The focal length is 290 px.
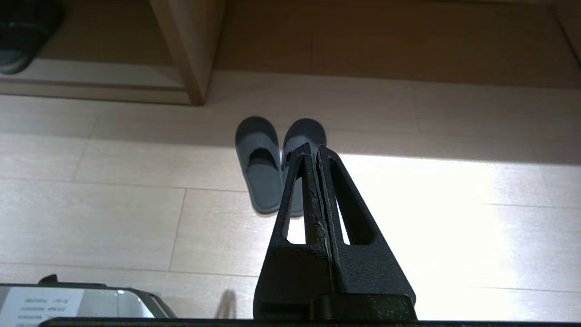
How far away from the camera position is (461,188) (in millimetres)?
739

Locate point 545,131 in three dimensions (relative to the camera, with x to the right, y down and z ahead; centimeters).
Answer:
(72.0, -8.6, 81.6)

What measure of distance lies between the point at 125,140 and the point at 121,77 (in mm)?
168

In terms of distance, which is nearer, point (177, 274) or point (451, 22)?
point (177, 274)

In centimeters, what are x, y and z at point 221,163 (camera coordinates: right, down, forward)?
(-18.2, 0.3, 75.6)

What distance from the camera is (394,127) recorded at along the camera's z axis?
2.668 feet

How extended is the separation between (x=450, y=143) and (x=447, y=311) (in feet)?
1.39

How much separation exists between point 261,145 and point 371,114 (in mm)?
341

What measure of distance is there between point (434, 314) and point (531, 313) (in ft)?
0.71

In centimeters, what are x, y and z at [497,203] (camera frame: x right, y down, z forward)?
(51.9, 10.4, 72.5)

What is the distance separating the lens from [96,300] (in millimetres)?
390

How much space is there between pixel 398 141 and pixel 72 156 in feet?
2.83

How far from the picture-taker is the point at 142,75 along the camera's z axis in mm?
776

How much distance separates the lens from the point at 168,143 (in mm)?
775

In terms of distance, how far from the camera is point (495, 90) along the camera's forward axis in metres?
0.87

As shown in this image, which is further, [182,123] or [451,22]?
[451,22]

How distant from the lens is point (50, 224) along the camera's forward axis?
2.217 ft

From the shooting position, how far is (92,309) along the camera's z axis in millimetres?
385

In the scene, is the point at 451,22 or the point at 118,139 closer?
the point at 118,139

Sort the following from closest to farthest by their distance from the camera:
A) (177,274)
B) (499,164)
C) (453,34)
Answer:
(177,274) < (499,164) < (453,34)

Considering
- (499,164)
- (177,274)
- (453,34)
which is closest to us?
(177,274)

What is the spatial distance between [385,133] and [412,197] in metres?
0.19

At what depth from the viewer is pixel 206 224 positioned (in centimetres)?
68.8
